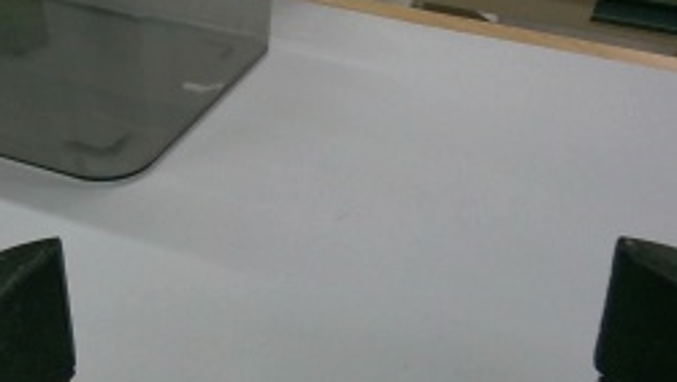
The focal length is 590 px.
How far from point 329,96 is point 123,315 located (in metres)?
0.17

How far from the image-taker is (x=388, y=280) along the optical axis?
19.0 centimetres

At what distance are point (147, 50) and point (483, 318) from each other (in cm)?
14.3

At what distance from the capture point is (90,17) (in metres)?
0.18

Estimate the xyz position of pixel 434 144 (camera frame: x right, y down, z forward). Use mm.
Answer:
(42, -20, 268)

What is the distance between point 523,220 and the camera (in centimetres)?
22.7

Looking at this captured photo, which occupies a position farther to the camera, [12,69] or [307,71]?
[307,71]

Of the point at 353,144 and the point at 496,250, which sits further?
the point at 353,144

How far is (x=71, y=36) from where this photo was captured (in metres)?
0.18

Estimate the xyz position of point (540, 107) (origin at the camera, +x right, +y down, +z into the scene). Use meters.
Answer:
(0.102, -0.042, 0.314)

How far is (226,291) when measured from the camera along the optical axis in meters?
0.18

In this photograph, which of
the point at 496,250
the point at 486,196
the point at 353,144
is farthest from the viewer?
the point at 353,144

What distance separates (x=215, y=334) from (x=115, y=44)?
100 millimetres

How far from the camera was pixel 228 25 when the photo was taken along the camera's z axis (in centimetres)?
26.7

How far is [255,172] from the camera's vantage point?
0.766ft

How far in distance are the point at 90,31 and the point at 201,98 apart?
78mm

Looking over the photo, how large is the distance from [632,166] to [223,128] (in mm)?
181

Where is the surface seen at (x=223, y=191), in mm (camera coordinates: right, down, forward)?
(-44, 0, 220)

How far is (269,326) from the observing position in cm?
16.7

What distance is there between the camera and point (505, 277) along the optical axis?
198 millimetres

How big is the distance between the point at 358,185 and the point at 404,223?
2.7cm

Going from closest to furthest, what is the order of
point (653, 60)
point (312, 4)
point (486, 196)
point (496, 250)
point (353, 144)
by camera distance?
point (496, 250) → point (486, 196) → point (353, 144) → point (312, 4) → point (653, 60)
